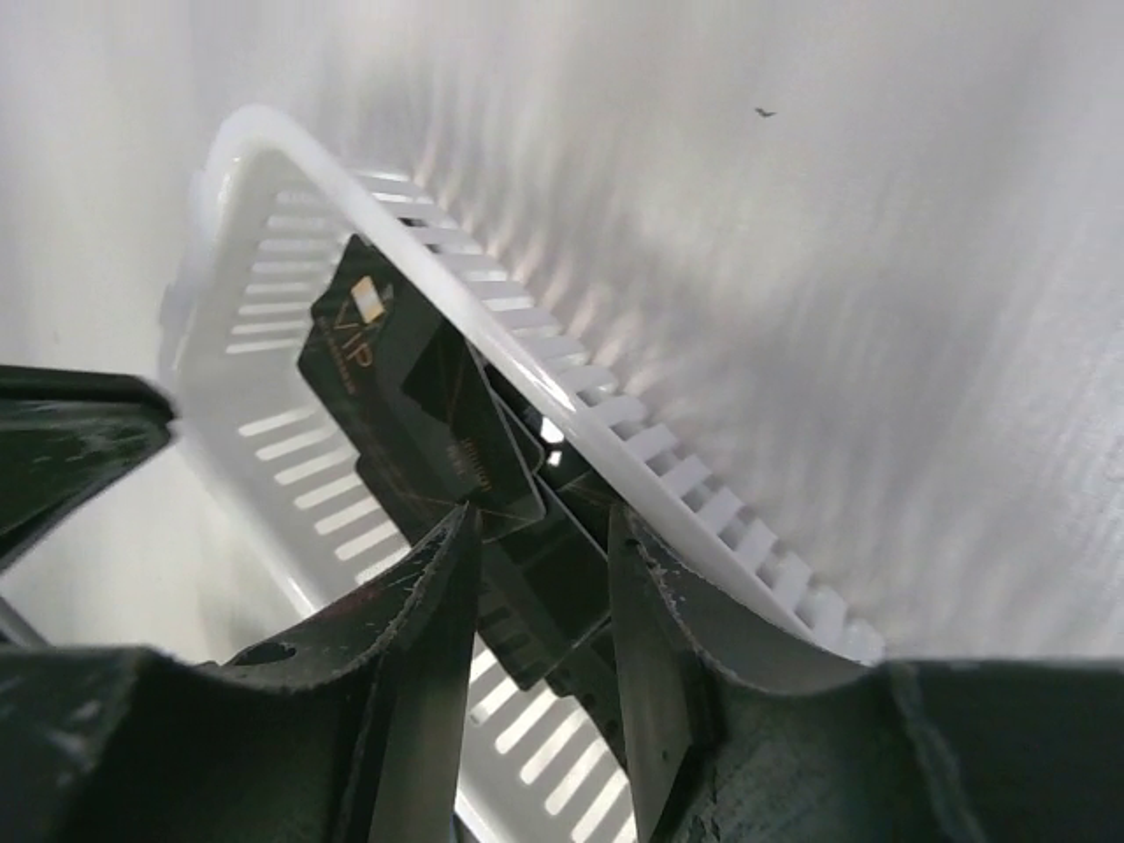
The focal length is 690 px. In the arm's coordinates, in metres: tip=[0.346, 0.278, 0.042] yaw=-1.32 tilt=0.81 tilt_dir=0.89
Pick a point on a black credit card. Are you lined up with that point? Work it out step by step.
Black credit card: pixel (392, 369)
Going straight down, the gripper lands at: (577, 501)
Offset right in the image ≈ -0.059 m
Offset up in the image ≈ 0.025 m
Image right, in the arm's axes = (cos(yaw), sin(yaw)) = (cos(-1.32), sin(-1.32)) = (0.248, -0.969)
Image up, in the arm's axes = (-sin(yaw), cos(yaw)) = (0.969, 0.248)
Move = offset right × image right + offset up × image up = -0.059 × (0.248, -0.969) + 0.025 × (0.969, 0.248) = (0.010, 0.063) m
Goal = tip + move = (0.346, 0.278) + (0.010, 0.063) = (0.356, 0.341) m
Distance to move = √(0.010² + 0.063²) = 0.064 m
Lined up (within 0.02 m)? 0.064 ≥ 0.02, so no
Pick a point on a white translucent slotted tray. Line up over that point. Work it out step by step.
White translucent slotted tray: pixel (278, 209)
Going straight down, the gripper lands at: (577, 501)
Offset right in the image ≈ -0.078 m
Offset up in the image ≈ 0.065 m
Image right, in the arm's axes = (cos(yaw), sin(yaw)) = (cos(-1.32), sin(-1.32)) = (0.248, -0.969)
Image up, in the arm's axes = (-sin(yaw), cos(yaw)) = (0.969, 0.248)
Move = offset right × image right + offset up × image up = -0.078 × (0.248, -0.969) + 0.065 × (0.969, 0.248) = (0.044, 0.092) m
Goal = tip + move = (0.346, 0.278) + (0.044, 0.092) = (0.390, 0.370) m
Distance to move = √(0.044² + 0.092²) = 0.102 m
Lined up already (within 0.02 m)? 0.102 ≥ 0.02, so no
